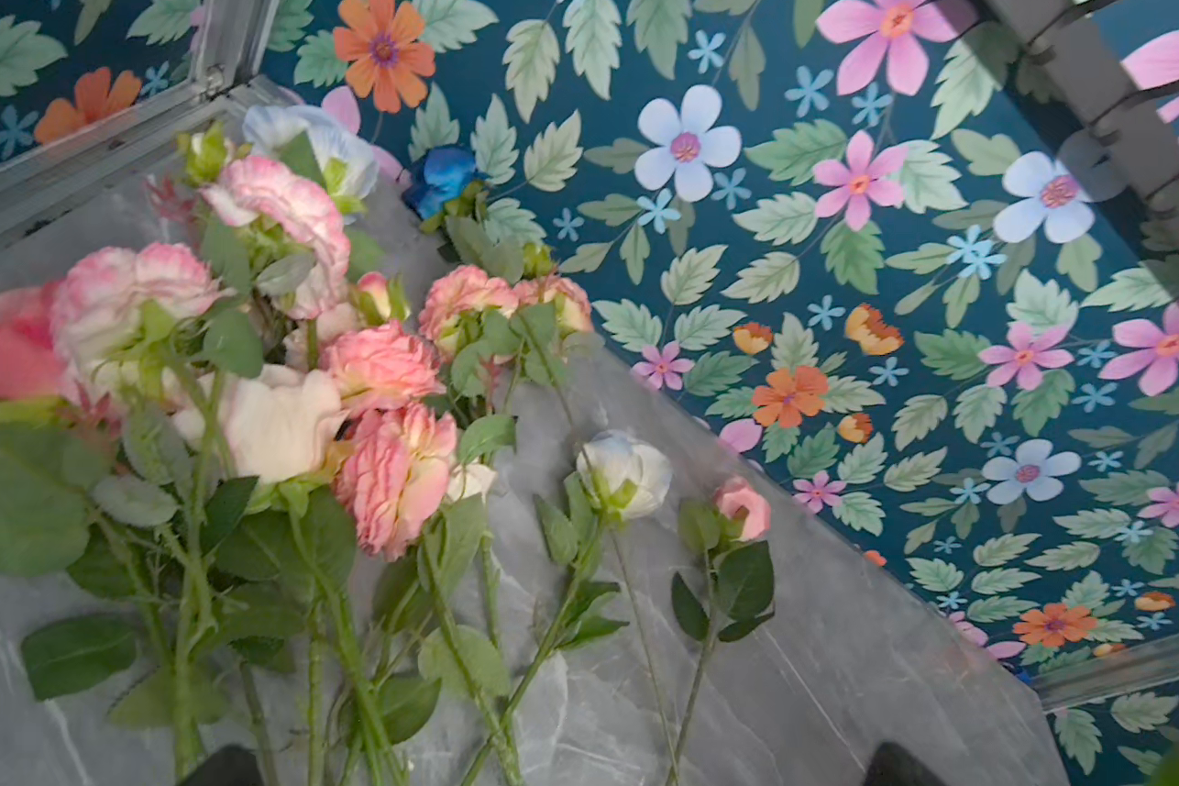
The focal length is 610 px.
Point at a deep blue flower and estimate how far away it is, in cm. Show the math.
Location: (443, 178)
Edge pixels: (409, 206), (469, 150)
Apparent span = sqrt((469 - 409)^2 + (206 - 150)^2) = 82 px
True span: about 6.7 cm
Distance from the camera = focal length * true span / apparent span = 610 * 6.7 / 82 = 49.8 cm
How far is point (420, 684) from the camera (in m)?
0.32
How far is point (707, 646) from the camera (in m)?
0.48
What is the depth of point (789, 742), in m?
0.49
